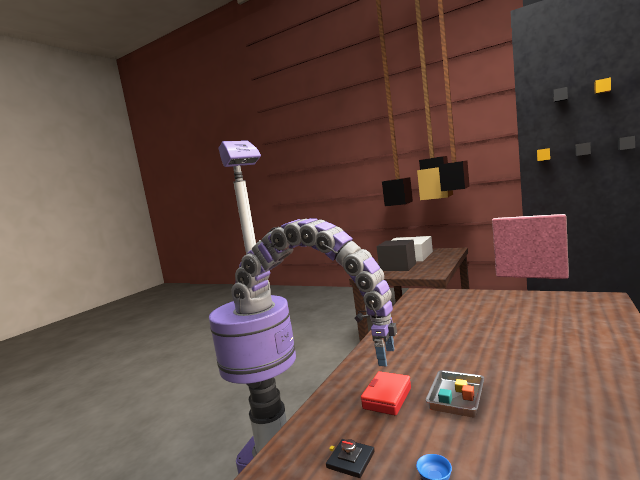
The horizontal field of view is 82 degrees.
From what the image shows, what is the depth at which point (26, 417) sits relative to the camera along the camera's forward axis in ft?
10.182

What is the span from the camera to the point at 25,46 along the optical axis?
573.9 cm

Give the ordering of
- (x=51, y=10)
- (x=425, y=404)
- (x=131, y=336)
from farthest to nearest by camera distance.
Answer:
(x=51, y=10)
(x=131, y=336)
(x=425, y=404)

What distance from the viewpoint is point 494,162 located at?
165.44 inches

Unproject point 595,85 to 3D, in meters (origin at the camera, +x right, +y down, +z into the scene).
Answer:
(1.870, -1.048, 2.514)

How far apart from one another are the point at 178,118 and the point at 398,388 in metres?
6.437

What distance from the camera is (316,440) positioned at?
3.939ft

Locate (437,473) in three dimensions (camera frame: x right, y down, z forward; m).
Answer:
(0.316, 0.627, 0.995)

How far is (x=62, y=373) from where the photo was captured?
3885 millimetres

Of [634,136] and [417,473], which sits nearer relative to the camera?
[417,473]

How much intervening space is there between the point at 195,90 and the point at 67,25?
1.927 m

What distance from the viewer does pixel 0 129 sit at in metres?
5.423

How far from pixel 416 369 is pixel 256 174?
15.924 ft

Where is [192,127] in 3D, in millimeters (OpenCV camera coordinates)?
(-2194, -1936, 6376)

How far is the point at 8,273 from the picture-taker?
542.6 centimetres

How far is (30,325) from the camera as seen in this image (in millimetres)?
5629

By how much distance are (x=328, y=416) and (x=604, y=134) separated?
2.696m

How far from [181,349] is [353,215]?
9.081 ft

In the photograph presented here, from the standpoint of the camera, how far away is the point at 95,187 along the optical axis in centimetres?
655.0

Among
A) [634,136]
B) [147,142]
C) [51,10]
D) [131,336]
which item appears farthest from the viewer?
[147,142]

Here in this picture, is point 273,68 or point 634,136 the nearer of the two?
point 634,136

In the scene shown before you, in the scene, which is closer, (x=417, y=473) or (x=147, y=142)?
(x=417, y=473)

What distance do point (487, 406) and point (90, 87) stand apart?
7.758 metres
